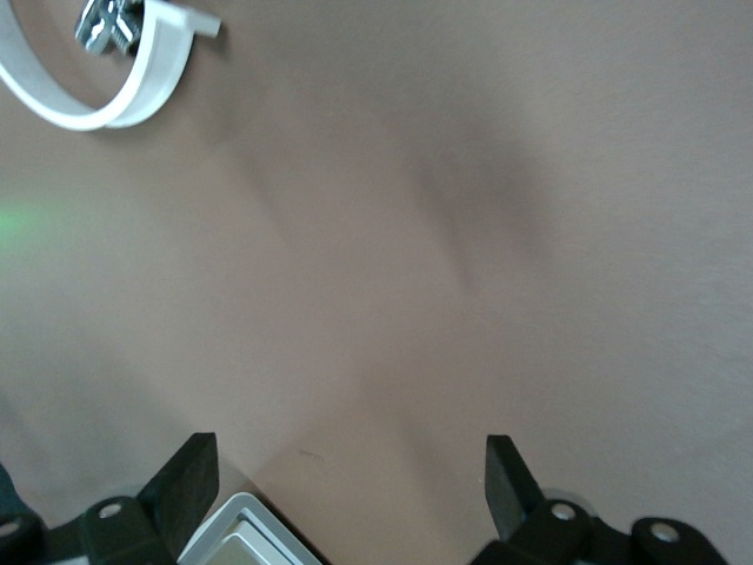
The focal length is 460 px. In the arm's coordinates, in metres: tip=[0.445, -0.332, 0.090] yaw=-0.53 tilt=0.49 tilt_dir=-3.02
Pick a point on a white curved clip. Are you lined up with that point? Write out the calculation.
White curved clip: pixel (171, 24)
Where the gripper would land: (430, 340)
Error right in the picture ≈ -0.125 m
Error up in the picture ≈ 0.158 m
Picture right, in the arm's axes = (cos(yaw), sin(yaw)) = (cos(-0.53), sin(-0.53)) = (0.863, -0.506)
Picture up, in the arm's axes = (-sin(yaw), cos(yaw)) = (0.506, 0.863)
Move = error right * picture right + error up * picture up = -0.125 * (0.863, -0.506) + 0.158 * (0.506, 0.863) = (-0.028, 0.200) m
New position = tip + move = (0.445, -0.332) + (-0.028, 0.200) = (0.417, -0.132) m
Length of the move = sqrt((-0.028)^2 + 0.200^2) = 0.202 m
Lined up (within 0.02 m)? 0.202 >= 0.02, so no
